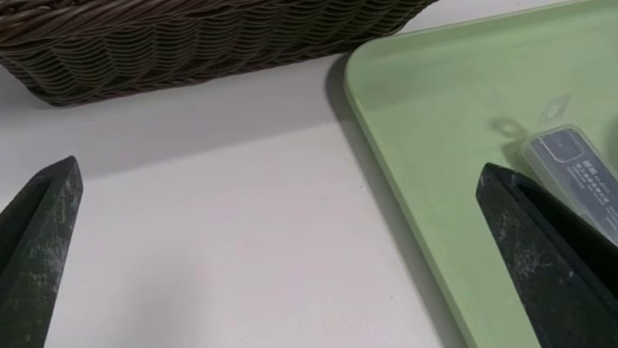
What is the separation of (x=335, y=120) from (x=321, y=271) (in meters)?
0.095

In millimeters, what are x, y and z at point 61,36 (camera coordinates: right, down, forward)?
(-99, -55, 204)

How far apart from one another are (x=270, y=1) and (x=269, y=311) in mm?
143

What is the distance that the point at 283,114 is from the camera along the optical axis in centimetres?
31.6

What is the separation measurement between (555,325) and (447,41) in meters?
0.285

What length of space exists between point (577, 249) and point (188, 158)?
0.731 ft

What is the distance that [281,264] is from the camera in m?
0.267

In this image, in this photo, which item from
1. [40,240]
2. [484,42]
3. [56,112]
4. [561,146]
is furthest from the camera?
[484,42]

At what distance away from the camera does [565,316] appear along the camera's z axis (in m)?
0.096

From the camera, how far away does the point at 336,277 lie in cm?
26.9

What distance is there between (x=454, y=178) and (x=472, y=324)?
0.269 ft

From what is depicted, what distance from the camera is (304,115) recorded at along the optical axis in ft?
1.041

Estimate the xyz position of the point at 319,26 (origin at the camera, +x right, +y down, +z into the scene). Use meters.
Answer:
(0.005, -0.081, 0.299)

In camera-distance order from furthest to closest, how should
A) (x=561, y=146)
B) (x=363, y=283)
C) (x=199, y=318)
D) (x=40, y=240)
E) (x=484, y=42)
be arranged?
(x=484, y=42) → (x=561, y=146) → (x=363, y=283) → (x=199, y=318) → (x=40, y=240)

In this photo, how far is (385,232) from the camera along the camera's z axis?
28.6 cm

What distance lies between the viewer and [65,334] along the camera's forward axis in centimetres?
23.1

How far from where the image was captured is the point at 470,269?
281 millimetres

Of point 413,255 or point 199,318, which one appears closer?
point 199,318

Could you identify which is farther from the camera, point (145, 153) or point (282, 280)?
point (145, 153)

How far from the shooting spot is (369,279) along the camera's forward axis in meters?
0.271

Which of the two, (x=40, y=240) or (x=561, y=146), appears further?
(x=561, y=146)

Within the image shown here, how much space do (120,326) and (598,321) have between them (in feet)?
0.673

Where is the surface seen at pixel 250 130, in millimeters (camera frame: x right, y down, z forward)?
(-34, -24, 306)
